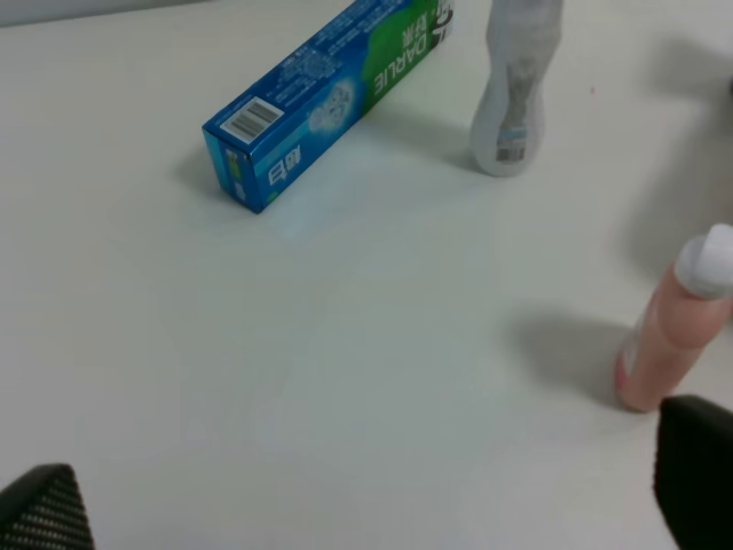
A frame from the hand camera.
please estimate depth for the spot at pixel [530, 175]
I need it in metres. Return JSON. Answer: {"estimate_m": 0.474}
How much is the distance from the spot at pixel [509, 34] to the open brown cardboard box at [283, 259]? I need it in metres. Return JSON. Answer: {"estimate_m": null}
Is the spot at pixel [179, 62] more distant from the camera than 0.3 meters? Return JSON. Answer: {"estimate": true}
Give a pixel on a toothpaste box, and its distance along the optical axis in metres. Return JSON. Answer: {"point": [325, 99], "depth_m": 0.446}
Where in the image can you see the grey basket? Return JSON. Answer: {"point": null}
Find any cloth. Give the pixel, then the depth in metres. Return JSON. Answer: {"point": null, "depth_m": null}
